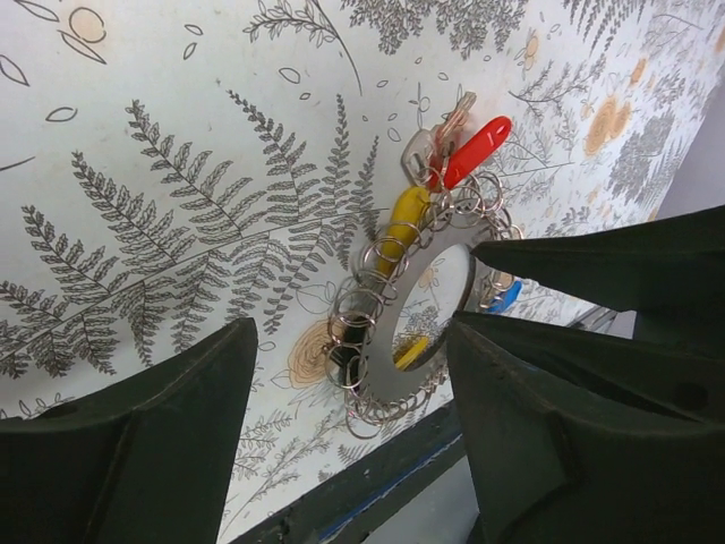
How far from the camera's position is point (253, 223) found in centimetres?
16.0

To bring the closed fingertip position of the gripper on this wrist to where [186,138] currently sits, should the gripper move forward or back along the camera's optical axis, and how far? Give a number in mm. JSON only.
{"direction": "back", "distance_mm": 20}

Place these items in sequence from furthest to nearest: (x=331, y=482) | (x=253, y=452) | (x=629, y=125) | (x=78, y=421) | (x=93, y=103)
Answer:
(x=629, y=125) > (x=331, y=482) > (x=253, y=452) > (x=93, y=103) > (x=78, y=421)

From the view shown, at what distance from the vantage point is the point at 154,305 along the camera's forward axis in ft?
0.480

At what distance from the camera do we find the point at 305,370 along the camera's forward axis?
0.219 metres

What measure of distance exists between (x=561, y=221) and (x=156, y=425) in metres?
0.377

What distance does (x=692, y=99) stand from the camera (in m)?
0.499

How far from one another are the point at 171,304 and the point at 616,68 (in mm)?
343

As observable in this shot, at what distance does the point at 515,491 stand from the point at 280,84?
5.12 inches

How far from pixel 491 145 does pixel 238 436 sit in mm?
174

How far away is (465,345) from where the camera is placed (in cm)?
12.2

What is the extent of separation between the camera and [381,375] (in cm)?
25.0

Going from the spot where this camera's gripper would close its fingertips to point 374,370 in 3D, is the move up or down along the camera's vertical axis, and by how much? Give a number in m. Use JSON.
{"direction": "down", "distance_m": 0.033}

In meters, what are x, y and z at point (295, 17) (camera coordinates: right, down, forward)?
(-0.018, -0.079, 0.135)

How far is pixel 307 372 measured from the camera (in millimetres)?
221

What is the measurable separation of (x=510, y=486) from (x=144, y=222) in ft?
0.389

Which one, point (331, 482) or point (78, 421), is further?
point (331, 482)

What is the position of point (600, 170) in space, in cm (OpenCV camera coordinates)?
(21.9, -9.3, 39.0)

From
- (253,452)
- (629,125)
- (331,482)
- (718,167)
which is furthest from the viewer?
(718,167)

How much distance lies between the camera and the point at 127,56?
11.0 cm

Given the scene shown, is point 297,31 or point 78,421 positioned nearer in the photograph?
point 78,421

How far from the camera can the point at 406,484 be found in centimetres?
39.9

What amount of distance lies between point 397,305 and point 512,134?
123mm

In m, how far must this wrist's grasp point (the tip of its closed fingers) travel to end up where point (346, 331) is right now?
0.079

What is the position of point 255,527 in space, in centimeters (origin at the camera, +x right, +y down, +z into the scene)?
(-5.7, 14.6, 25.6)

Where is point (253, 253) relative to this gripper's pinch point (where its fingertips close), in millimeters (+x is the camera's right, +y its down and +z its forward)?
(-36, -26, 16)
